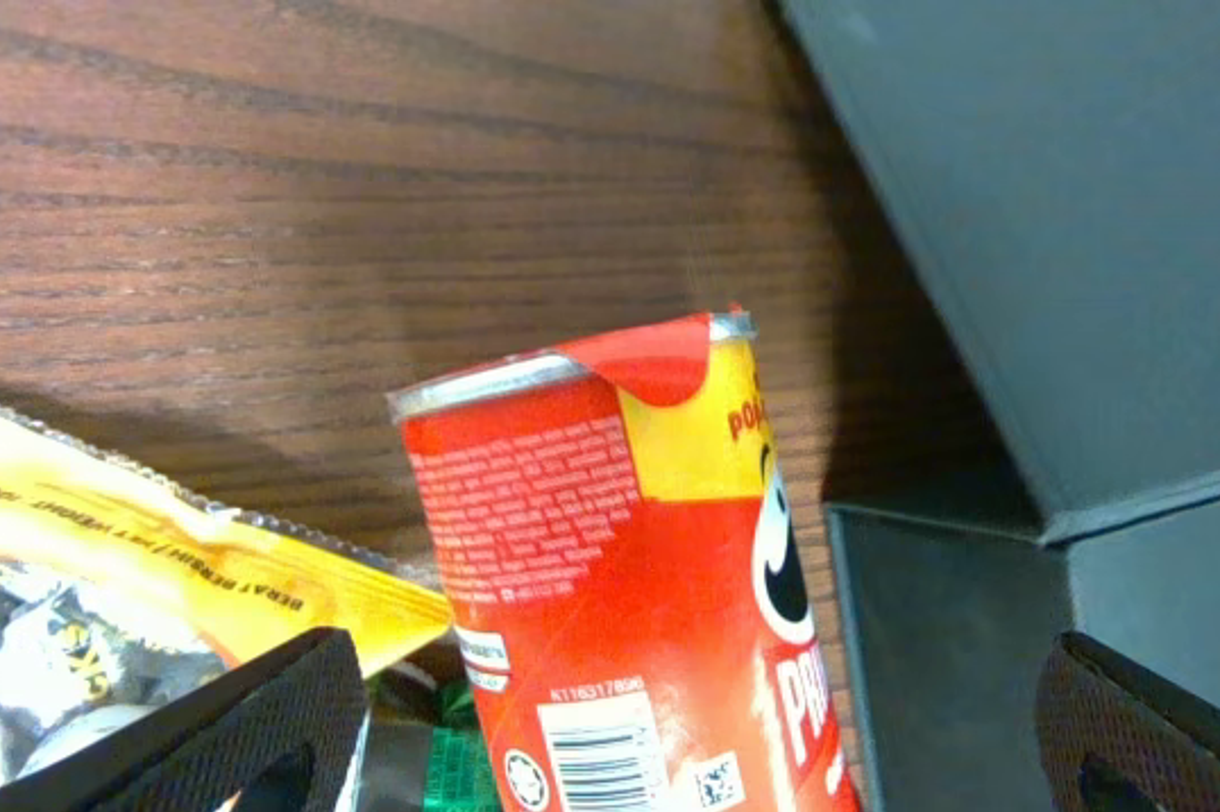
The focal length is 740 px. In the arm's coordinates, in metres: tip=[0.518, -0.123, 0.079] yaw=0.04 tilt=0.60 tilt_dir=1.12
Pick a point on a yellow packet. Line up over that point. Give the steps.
Yellow packet: pixel (75, 520)
Going straight down, the gripper lands at: (649, 637)
Gap right in the picture: about -0.092 m
Gap up in the picture: about 0.015 m
Picture right, in the arm's axes = (cos(yaw), sin(yaw)) = (cos(0.04), sin(0.04)) = (0.999, 0.040)
Picture up, in the arm's axes = (-sin(yaw), cos(yaw)) = (-0.040, 0.999)
Move = gap right * picture right + gap up * picture up = -0.092 * (0.999, 0.040) + 0.015 * (-0.040, 0.999) = (-0.093, 0.011) m
Target = tip + move = (0.518, -0.123) + (-0.093, 0.011) = (0.425, -0.112) m
Distance to move = sqrt((-0.093)^2 + 0.011^2) = 0.094 m
Lined up before moving (within 0.02 m)? 0.094 >= 0.02, so no
